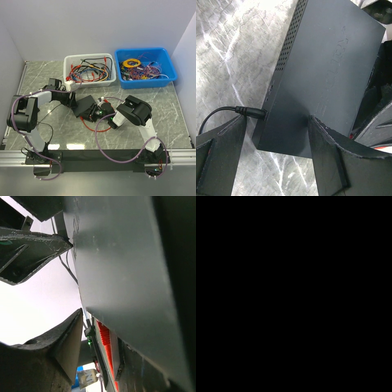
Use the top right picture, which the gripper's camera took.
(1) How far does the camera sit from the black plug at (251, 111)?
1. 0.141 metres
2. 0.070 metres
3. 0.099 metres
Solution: 1.
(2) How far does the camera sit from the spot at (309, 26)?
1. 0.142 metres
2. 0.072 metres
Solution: 1.
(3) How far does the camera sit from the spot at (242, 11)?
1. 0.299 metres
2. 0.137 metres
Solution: 2.
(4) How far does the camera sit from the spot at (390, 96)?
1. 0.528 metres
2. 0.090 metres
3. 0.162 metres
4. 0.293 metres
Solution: 3.
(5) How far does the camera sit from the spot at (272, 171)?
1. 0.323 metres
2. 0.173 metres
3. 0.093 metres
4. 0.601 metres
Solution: 2.
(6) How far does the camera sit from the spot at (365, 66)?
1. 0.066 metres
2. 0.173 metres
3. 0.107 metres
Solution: 2.
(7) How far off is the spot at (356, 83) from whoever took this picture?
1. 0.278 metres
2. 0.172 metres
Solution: 2.
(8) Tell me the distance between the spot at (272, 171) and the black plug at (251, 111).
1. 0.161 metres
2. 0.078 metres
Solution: 2.
